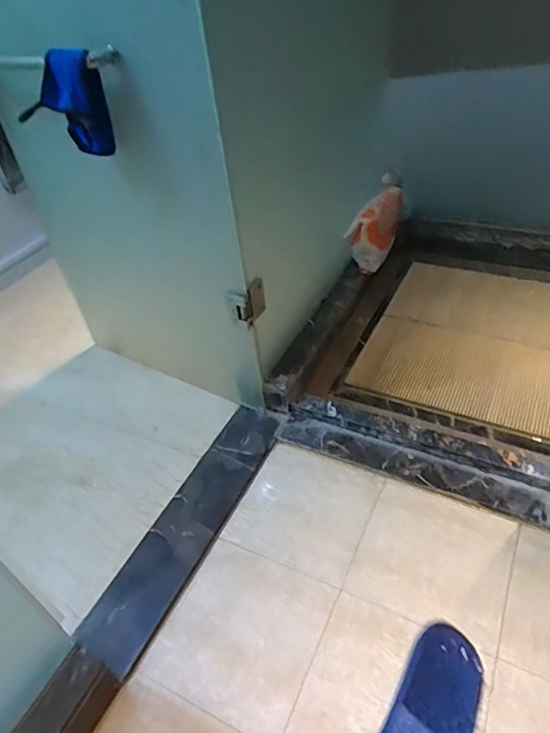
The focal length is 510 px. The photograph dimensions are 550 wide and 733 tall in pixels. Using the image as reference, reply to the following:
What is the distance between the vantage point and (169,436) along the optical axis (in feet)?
4.339

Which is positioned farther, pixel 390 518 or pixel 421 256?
pixel 421 256

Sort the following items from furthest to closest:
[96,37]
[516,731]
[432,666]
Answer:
[96,37], [516,731], [432,666]

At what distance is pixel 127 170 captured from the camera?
116.9 centimetres

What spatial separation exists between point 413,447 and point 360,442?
12.9 cm

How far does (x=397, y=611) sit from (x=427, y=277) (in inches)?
40.44

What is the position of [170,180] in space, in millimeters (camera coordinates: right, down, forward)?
(-270, -481, 1325)

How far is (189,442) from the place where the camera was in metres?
1.313

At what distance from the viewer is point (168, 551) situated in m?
1.110

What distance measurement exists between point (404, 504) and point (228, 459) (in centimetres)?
42.9

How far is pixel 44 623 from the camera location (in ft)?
2.724

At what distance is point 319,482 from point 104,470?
0.524 m

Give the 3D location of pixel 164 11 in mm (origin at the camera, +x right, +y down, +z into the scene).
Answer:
(-227, -732, 1058)

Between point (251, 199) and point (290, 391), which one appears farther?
point (290, 391)

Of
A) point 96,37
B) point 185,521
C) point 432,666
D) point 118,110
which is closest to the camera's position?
point 432,666

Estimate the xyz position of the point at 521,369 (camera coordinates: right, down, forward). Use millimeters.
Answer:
(670, 9, 1394)

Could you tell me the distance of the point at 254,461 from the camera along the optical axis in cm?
126.8

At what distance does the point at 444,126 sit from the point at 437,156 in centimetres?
9.8

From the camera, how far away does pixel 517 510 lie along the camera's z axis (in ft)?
3.619

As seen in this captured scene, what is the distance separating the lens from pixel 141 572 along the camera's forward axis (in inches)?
42.50

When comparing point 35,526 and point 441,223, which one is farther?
point 441,223

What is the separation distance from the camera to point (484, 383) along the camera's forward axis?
1387 millimetres

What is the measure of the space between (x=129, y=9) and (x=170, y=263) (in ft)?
2.349
